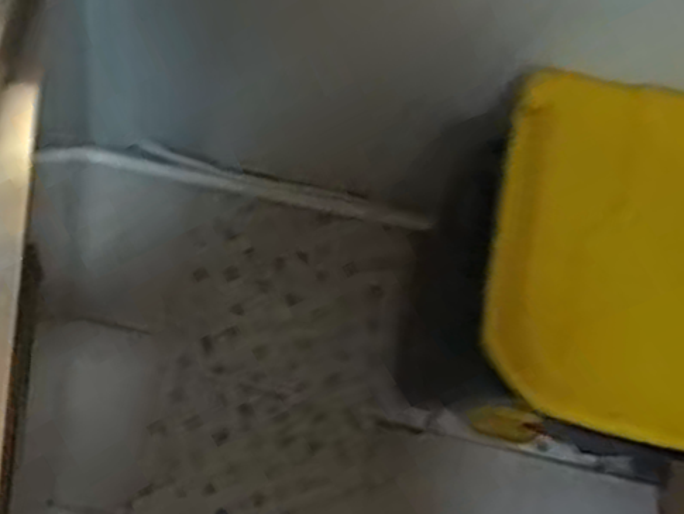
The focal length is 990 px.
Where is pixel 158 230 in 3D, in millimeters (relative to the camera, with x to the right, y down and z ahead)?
(-270, -39, 1444)

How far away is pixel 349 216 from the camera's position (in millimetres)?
1404

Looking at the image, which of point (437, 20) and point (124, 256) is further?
point (124, 256)

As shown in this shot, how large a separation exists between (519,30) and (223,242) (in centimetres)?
49.6

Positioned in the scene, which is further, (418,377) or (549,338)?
(418,377)

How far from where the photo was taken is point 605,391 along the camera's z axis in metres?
0.984

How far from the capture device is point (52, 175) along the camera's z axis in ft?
4.354

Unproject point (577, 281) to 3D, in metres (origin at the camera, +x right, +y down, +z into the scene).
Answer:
(0.209, 0.025, 0.995)

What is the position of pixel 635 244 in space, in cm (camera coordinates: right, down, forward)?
(26.1, -0.9, 100.7)

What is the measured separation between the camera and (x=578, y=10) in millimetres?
968

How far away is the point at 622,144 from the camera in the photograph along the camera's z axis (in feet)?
3.290

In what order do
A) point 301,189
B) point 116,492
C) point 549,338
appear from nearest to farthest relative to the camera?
point 549,338, point 116,492, point 301,189

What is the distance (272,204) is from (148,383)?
1.024 ft

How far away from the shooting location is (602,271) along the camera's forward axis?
100.0 cm

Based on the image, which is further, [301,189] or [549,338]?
[301,189]

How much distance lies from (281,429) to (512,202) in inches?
20.04

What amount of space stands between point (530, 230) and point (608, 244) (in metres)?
0.072

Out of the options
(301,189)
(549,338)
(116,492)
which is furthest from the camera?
(301,189)

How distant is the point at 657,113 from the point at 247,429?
0.631m

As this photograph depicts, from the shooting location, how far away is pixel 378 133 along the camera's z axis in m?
1.264

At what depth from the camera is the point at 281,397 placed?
1.353 m

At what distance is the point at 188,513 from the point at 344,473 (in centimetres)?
21.9

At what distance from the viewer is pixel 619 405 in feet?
3.233
